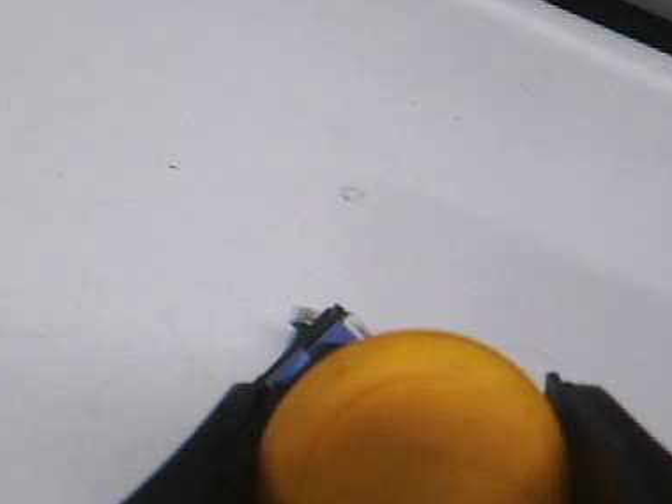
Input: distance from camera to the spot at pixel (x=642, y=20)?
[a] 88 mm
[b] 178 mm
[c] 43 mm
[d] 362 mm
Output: d
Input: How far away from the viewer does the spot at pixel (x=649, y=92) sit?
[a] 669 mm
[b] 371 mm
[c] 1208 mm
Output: b
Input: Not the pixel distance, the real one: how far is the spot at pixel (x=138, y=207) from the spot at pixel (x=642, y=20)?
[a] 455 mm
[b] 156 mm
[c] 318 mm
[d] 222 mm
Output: d
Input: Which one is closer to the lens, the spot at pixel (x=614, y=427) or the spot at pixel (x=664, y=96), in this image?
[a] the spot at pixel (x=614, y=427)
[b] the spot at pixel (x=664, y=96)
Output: a
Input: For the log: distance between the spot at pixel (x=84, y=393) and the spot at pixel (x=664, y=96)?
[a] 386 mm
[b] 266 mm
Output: b
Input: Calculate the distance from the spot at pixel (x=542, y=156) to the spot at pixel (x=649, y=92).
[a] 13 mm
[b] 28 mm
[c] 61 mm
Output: c
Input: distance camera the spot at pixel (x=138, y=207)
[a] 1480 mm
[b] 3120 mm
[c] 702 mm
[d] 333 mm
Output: d
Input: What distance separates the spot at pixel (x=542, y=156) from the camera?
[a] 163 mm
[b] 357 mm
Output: b
